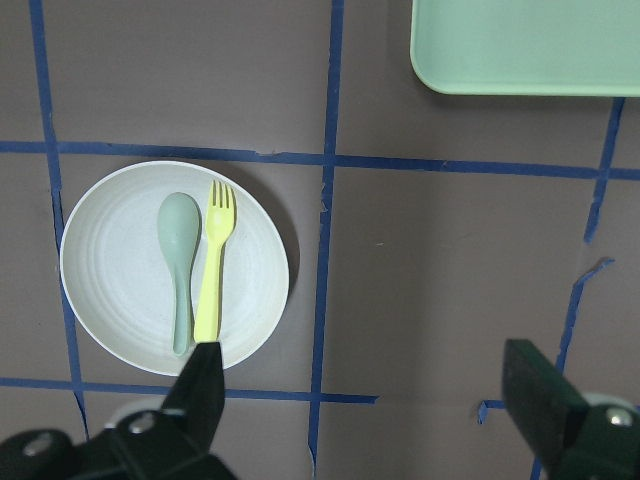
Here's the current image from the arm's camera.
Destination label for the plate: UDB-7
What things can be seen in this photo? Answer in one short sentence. There is a white plate with a spoon and a fork on it, part of a light green tray, blue tape on the surface, and black gripper fingers.
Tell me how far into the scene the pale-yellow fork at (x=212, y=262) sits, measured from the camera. 16.5 inches
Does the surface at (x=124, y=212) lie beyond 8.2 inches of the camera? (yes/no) yes
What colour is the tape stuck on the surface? The tape is blue.
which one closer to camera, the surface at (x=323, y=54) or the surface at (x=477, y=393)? the surface at (x=323, y=54)
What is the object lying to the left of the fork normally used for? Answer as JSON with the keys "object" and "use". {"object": "spoon", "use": "scooping up and eating food"}
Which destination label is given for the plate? The plate's destination label is UDB-7.
